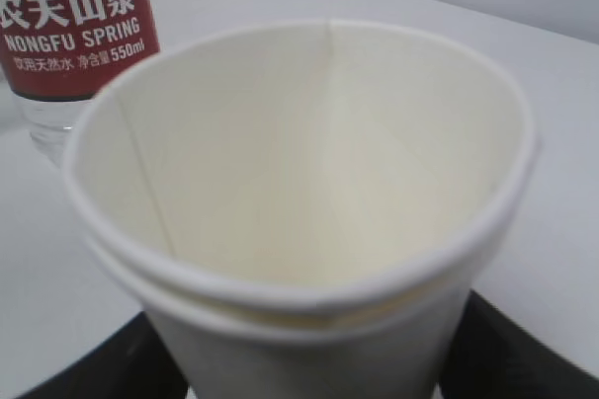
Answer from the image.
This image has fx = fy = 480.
### If the robot visits the cup seen at <301, 188> first and then the bottle seen at <64, 43>, which way does it travel between them, left or right? Format: JSON
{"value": "left"}

### Viewed from the camera, which direction does the bottle seen at <64, 43> move if it trades places with the cup seen at <301, 188>: right or left? Format: JSON
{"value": "right"}

